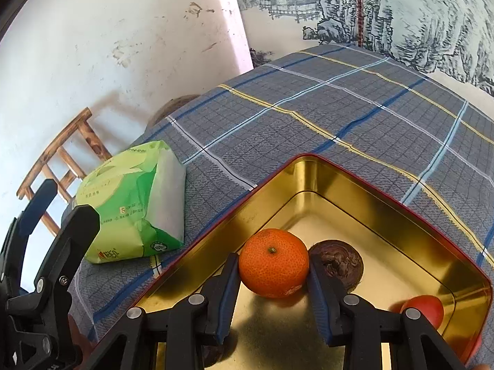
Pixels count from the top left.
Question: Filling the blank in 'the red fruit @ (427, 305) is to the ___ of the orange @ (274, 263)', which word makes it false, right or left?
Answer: Left

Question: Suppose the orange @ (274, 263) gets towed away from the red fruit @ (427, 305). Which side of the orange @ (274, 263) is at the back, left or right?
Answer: Right

